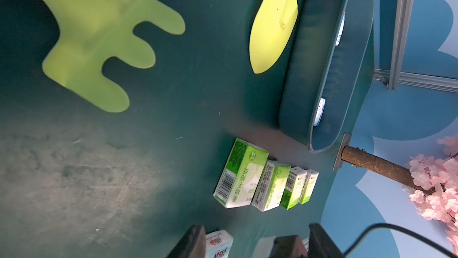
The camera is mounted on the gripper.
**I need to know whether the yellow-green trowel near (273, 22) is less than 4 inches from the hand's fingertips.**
no

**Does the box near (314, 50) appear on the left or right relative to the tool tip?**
right

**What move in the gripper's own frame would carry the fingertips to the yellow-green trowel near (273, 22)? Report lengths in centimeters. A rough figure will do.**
right 2 centimeters, up 8 centimeters, forward 18 centimeters

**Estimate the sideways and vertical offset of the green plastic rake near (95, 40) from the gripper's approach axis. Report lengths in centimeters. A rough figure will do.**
left 10 centimeters, up 7 centimeters

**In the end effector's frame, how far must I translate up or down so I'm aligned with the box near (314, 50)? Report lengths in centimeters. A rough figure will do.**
up 4 centimeters

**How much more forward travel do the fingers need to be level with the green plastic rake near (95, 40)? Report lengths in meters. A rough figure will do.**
0.06 meters

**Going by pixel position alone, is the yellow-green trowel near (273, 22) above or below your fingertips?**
above

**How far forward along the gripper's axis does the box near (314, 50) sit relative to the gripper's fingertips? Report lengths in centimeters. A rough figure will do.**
20 centimeters

